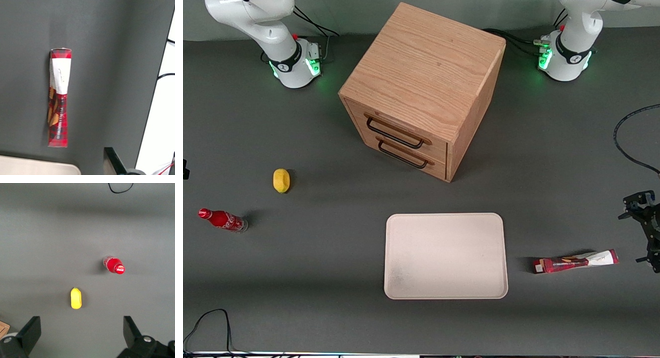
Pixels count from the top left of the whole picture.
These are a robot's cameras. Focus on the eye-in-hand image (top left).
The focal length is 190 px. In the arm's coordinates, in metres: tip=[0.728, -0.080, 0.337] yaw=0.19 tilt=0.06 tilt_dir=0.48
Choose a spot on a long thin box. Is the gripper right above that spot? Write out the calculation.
Long thin box: at (58, 102)
Spot straight below the gripper: (49, 91)
Gap right in the picture ~ 0.020 m
Gap up in the picture ~ -0.008 m
Picture right, in the arm's axes = (cos(yaw), sin(yaw)) = (cos(0.19), sin(0.19)) = (0.982, 0.189)
Picture up, in the arm's axes = (-sin(yaw), cos(yaw)) = (-0.189, 0.982)
Move = gap right * picture right + gap up * picture up = 0.020 * (0.982, 0.189) + (-0.008) * (-0.189, 0.982) = (0.021, -0.004) m
New position = tip + move = (0.728, -0.080) + (0.021, -0.004) = (0.749, -0.084) m
Length of the move = sqrt(0.021**2 + (-0.004)**2) = 0.021 m
Lined up (within 0.02 m)? 0.021 >= 0.02, so no
